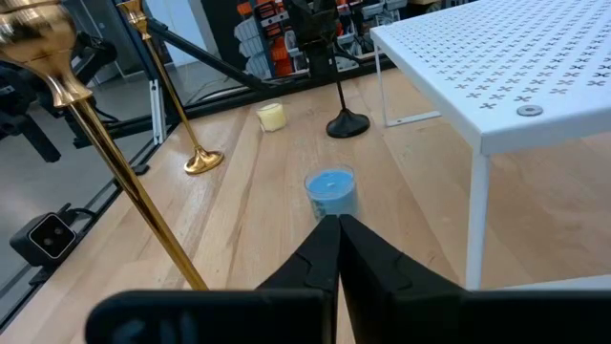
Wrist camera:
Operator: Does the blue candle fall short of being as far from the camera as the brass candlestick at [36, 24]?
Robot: no
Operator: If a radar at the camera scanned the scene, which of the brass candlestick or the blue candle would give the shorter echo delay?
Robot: the brass candlestick
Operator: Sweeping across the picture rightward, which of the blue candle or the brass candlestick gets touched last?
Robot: the blue candle
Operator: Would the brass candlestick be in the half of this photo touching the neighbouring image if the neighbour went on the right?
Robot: no
